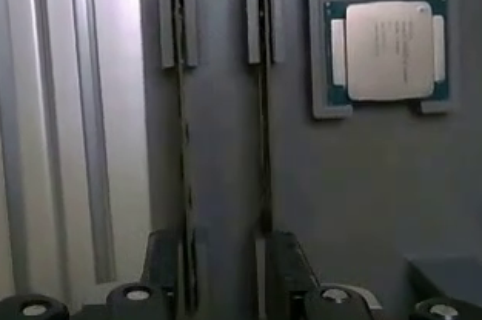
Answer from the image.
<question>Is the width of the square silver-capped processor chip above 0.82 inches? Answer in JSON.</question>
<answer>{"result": true}</answer>
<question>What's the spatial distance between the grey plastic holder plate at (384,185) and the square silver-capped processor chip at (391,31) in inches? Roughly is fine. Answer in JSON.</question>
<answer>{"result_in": 3}</answer>
